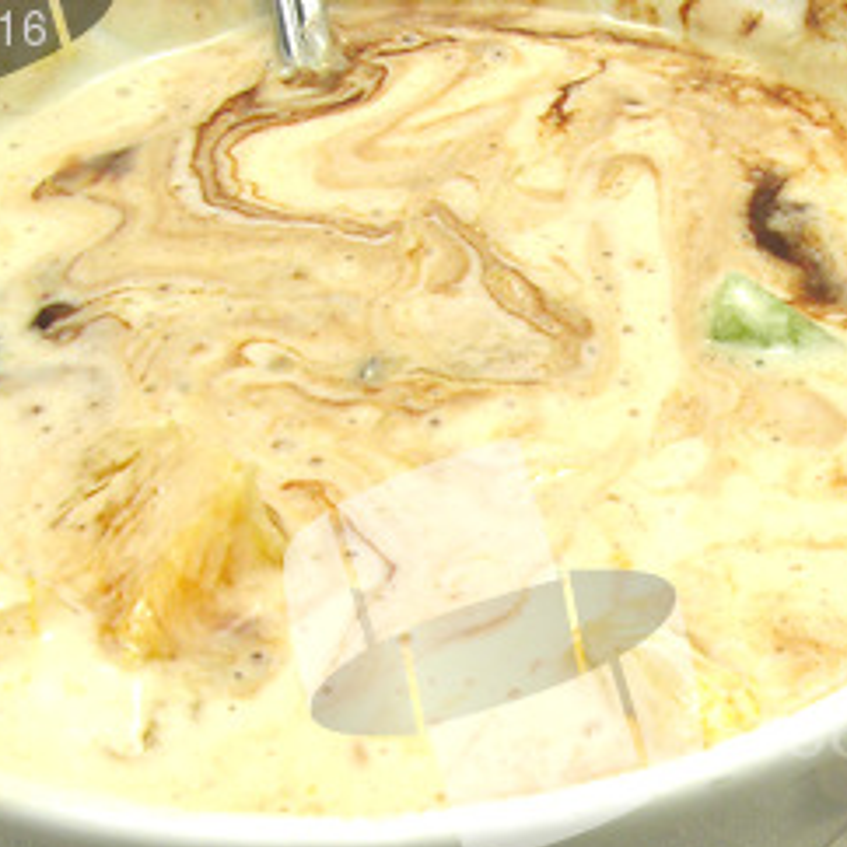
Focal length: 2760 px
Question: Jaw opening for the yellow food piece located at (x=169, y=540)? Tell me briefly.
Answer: Probably around 2.1 cm.

